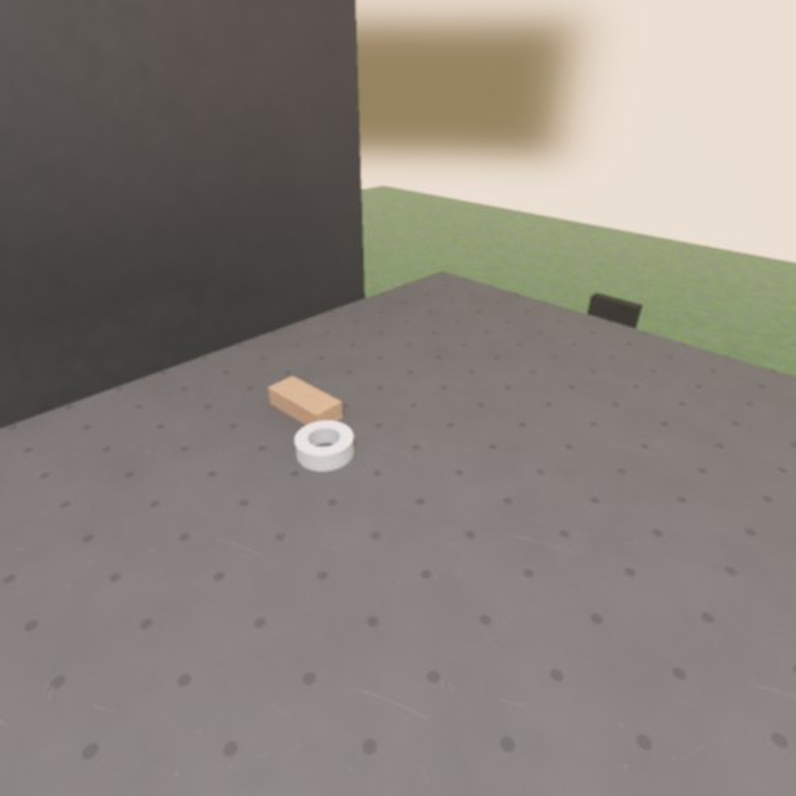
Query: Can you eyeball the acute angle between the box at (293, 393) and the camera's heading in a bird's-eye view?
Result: 49°.
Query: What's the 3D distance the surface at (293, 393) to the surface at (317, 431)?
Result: 7.0 centimetres.
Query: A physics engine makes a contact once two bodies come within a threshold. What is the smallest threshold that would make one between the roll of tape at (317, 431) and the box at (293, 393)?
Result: 0.7 centimetres.
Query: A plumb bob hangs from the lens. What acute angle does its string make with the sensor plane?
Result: 32°.
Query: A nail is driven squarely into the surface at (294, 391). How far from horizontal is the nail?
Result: 89°.
